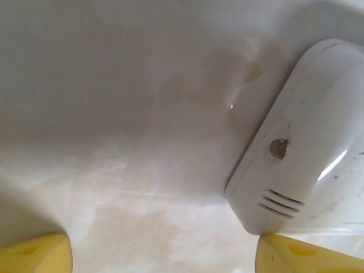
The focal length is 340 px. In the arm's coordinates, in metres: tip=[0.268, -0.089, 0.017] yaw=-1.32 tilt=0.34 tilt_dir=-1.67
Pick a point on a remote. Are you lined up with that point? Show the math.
Remote: at (355, 158)
Going straight down, the gripper lands at: (156, 230)
Gap right in the picture ≈ 0.041 m
Gap up in the picture ≈ 0.032 m
Picture right, in the arm's axes = (cos(yaw), sin(yaw)) = (cos(-1.32), sin(-1.32)) = (0.248, -0.969)
Picture up, in the arm's axes = (-sin(yaw), cos(yaw)) = (0.969, 0.248)
Move = gap right · picture right + gap up · picture up = 0.041 · (0.248, -0.969) + 0.032 · (0.969, 0.248) = (0.041, -0.032) m
Target = tip + move = (0.268, -0.089) + (0.041, -0.032) = (0.309, -0.121) m
Distance to move = √(0.041² + (-0.032)²) = 0.052 m
Lined up (within 0.02 m)? 0.052 ≥ 0.02, so no
